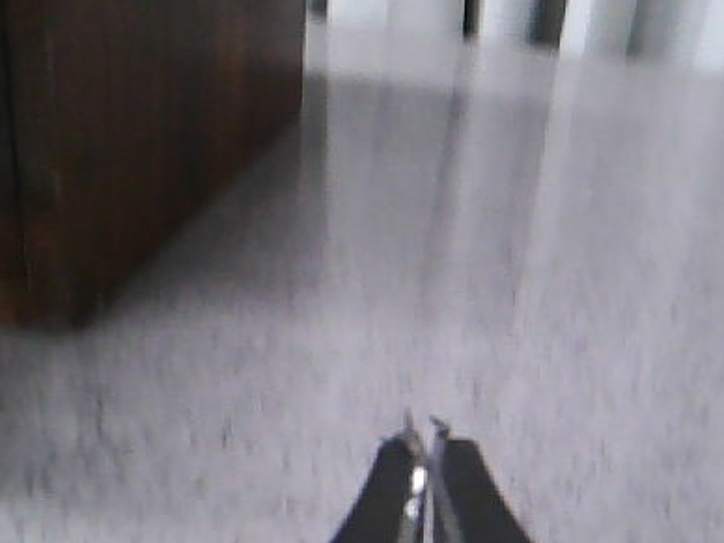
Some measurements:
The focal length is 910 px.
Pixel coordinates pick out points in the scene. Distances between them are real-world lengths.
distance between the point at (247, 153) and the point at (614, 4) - 0.340 meters.
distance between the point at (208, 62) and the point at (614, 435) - 0.199 meters.
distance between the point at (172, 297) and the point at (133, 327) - 0.019 meters.
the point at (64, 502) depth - 0.211 meters.
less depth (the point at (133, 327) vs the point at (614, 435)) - The point at (614, 435).
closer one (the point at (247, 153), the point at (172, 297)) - The point at (172, 297).
